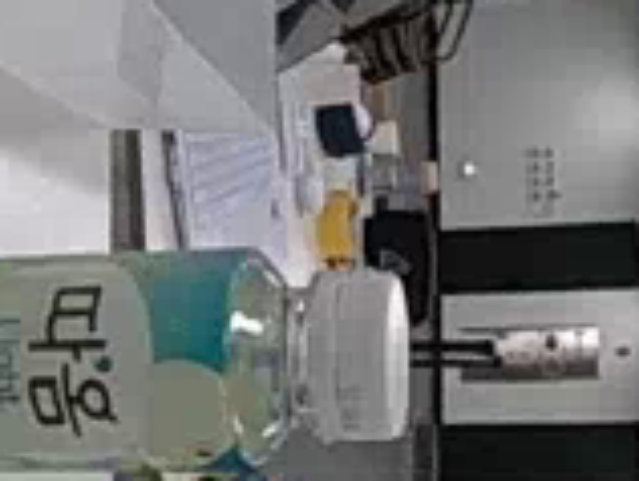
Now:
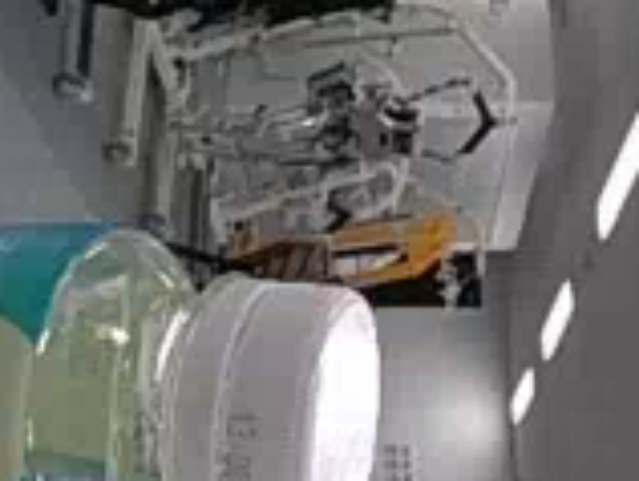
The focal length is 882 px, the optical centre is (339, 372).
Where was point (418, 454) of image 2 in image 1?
[560, 155]
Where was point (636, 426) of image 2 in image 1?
out of view
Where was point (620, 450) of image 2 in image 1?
out of view
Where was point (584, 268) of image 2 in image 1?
out of view
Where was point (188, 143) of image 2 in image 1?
out of view
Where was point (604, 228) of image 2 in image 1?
out of view
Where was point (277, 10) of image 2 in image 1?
out of view
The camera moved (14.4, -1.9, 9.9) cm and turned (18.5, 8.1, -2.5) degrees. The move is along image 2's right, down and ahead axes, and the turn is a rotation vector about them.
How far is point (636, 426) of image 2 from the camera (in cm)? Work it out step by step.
Same point in image 1: out of view, so can't triangulate
Depth ≈ 531.7 cm
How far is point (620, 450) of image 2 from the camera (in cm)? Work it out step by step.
Same point in image 1: out of view, so can't triangulate
Depth ≈ 558.9 cm
